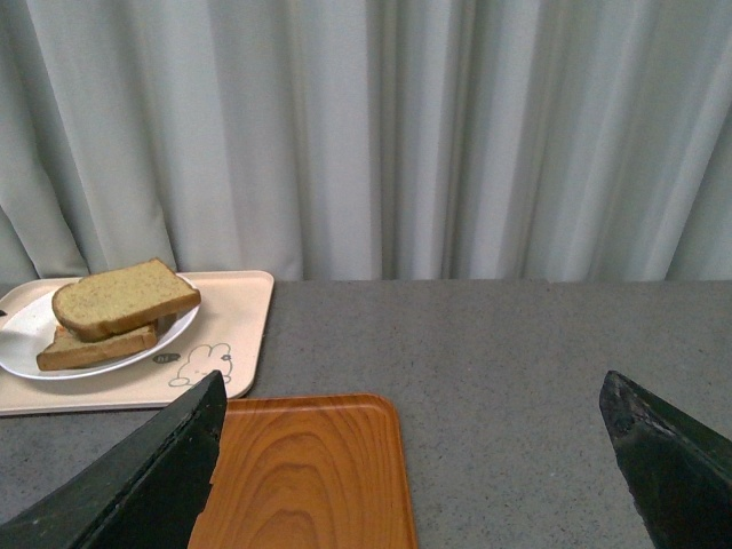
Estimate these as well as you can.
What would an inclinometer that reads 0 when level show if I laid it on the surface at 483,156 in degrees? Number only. 89
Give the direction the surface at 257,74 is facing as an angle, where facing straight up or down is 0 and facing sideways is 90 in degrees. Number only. 86
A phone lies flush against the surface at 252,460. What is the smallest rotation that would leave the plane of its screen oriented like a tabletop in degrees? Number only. 1
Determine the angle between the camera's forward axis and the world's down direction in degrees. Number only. 61
